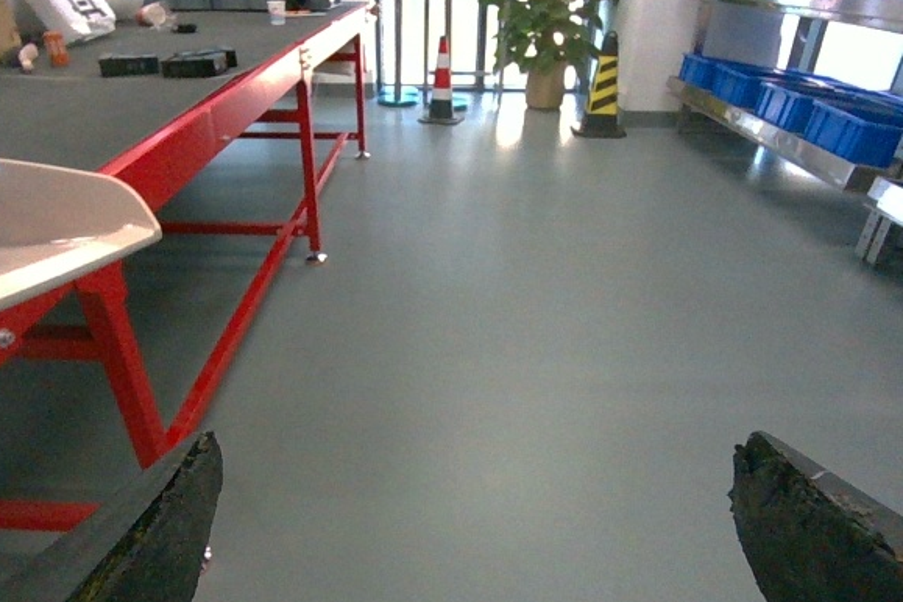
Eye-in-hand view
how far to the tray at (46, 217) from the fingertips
I'd put it at 310 millimeters.
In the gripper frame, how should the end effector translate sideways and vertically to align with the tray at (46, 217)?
It's 207 millimeters to the left and 50 millimeters down in the gripper's frame.
